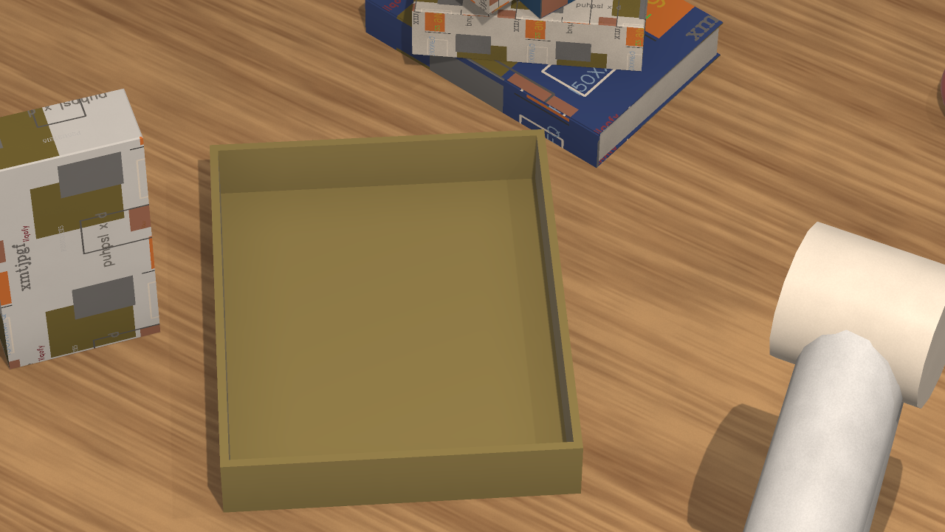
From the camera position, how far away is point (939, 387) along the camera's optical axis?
6.681 ft

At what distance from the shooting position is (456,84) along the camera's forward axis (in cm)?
219.9

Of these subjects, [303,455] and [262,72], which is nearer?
[303,455]

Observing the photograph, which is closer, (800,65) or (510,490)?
(510,490)

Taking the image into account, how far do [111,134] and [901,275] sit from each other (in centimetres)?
52.3

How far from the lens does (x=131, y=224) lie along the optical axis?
198.3 centimetres

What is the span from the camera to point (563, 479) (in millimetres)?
1971

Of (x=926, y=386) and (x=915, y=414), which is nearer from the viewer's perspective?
(x=926, y=386)

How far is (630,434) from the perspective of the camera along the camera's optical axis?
2.011 m

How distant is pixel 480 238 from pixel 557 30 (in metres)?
0.143

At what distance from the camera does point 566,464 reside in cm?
196.0

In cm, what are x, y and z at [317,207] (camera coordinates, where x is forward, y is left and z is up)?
(212.4, 9.5, 3.6)

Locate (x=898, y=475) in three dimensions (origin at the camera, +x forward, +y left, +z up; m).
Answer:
(1.992, -0.245, -0.120)

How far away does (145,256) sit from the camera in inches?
78.98

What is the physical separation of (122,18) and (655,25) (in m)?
0.345

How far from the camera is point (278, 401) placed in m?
2.021

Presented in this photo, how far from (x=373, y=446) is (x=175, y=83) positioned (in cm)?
32.5

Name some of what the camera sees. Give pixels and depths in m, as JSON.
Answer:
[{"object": "tray", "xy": [390, 322], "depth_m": 2.062}]
